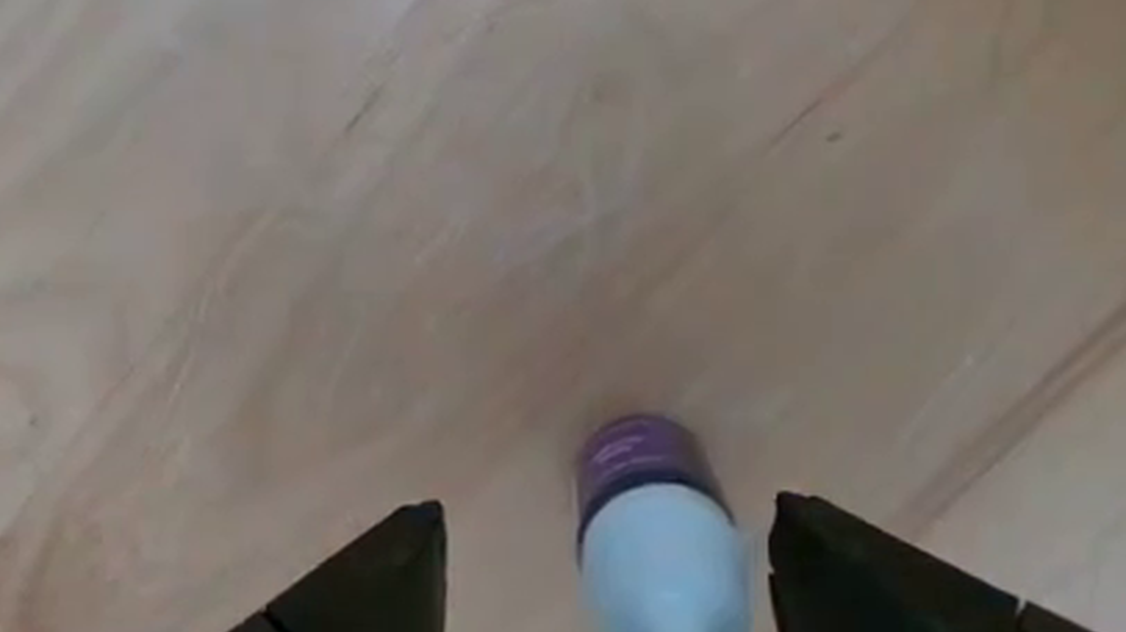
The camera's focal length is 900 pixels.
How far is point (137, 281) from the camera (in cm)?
12.5
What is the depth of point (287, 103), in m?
0.120
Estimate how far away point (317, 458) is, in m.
0.130
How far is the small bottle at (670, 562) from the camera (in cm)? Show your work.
Real size ≈ 1.7 cm
Endpoints: (580, 566), (747, 559)
Apparent size = √((747 - 580)² + (566 - 559)²) = 167 px
Depth = focal length · real size / apparent size = 900 · 1.7 / 167 = 9.2 cm
